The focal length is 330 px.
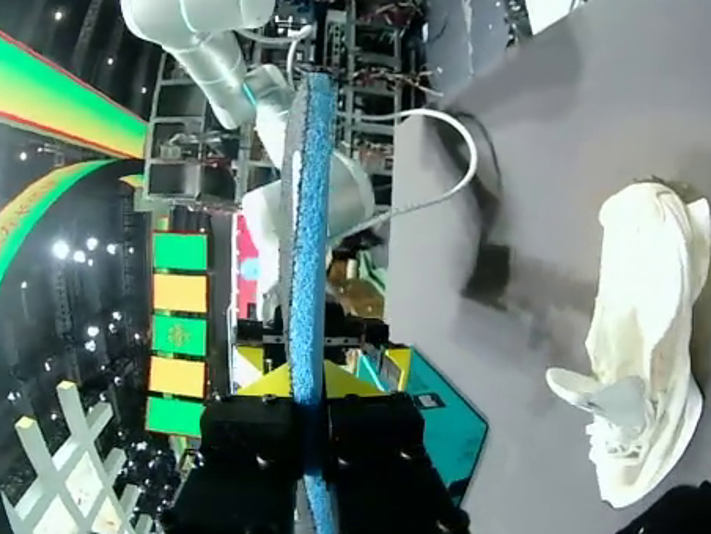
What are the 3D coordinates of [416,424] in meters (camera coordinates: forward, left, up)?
(0.080, -0.017, -0.042)

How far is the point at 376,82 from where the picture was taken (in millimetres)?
2252

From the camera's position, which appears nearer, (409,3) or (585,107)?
(585,107)

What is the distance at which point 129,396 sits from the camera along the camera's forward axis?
19.543 feet

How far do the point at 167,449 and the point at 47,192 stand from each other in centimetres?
644.3

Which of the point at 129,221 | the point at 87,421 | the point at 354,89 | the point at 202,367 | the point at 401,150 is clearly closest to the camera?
the point at 401,150

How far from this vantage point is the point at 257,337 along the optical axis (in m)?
0.268

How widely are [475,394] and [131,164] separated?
686.1 centimetres

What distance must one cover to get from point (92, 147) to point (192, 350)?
505.3 cm

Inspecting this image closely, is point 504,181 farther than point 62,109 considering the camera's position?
No

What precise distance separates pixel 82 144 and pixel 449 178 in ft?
18.926

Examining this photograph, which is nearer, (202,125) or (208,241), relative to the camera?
(202,125)

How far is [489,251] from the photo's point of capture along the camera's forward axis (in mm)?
522

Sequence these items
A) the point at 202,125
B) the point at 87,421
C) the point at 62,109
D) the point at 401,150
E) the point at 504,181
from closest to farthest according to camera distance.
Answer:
the point at 504,181
the point at 401,150
the point at 202,125
the point at 62,109
the point at 87,421

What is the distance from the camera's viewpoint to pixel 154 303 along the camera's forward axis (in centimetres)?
673.8

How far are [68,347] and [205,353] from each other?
132.15 inches

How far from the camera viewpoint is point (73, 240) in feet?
13.792

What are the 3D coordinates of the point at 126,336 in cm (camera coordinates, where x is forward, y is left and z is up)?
(618.8, 514.8, -169.8)

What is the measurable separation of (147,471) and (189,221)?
6004 mm

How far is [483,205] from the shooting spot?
0.540 m

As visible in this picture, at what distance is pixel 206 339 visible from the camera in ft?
23.303

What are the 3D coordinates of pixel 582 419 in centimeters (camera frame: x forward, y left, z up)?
(29.5, -27.1, -18.4)

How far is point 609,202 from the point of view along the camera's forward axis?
0.607 ft
